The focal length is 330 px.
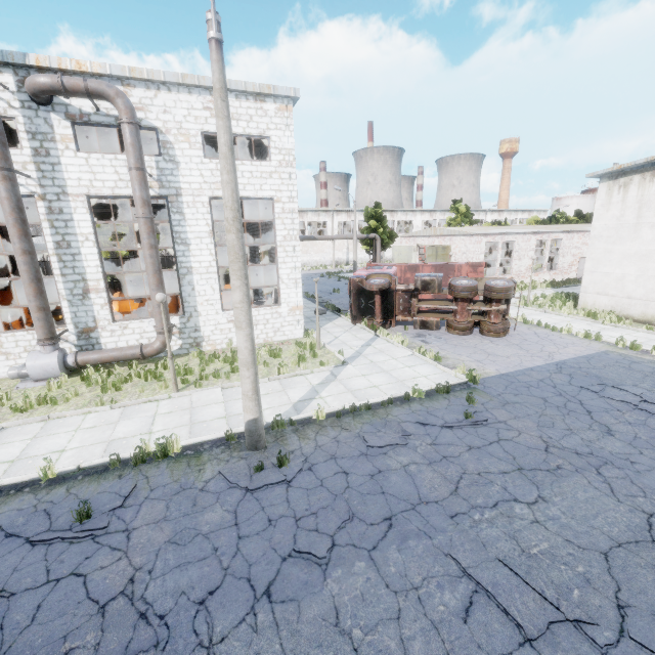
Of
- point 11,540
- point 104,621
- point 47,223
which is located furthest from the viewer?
point 47,223

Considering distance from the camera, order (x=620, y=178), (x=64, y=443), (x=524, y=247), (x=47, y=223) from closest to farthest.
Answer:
(x=64, y=443), (x=47, y=223), (x=620, y=178), (x=524, y=247)

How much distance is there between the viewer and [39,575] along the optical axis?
17.0ft

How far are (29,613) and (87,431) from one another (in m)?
5.30

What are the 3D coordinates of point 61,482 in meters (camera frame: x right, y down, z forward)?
(-5.85, 3.42, 7.22)

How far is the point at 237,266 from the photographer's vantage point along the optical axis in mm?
6945

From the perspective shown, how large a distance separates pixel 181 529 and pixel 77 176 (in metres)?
13.4

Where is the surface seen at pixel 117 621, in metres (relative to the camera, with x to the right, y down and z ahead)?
(-2.90, 4.06, 4.52)

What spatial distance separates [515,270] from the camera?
103 feet

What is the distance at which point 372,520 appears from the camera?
600cm

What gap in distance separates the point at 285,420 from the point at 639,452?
856 centimetres

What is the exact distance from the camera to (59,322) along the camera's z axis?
20656mm

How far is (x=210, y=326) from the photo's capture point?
15.5m

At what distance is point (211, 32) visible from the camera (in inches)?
232

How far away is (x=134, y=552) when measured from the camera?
18.1 feet

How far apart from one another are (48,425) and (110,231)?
4696 cm

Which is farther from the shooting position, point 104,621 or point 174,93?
point 174,93

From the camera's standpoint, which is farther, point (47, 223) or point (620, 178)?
point (620, 178)

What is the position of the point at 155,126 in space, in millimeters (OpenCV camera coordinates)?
(-6833, -7968, 12977)

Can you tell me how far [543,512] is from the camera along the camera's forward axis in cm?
606

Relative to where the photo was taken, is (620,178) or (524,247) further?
(524,247)

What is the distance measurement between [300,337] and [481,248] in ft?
67.9

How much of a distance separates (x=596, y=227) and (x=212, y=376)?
22.7m
